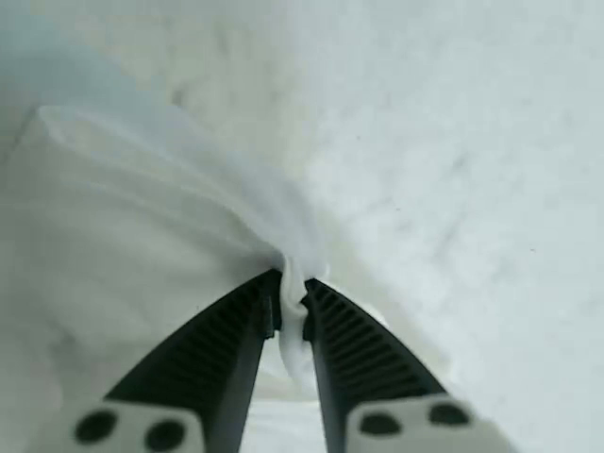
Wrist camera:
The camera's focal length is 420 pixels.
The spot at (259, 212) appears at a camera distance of 146 mm.
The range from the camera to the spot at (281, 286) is 133 mm.
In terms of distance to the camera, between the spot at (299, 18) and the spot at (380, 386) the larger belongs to the spot at (299, 18).
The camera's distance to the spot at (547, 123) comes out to 141 mm.
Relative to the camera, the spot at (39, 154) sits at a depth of 137 mm.
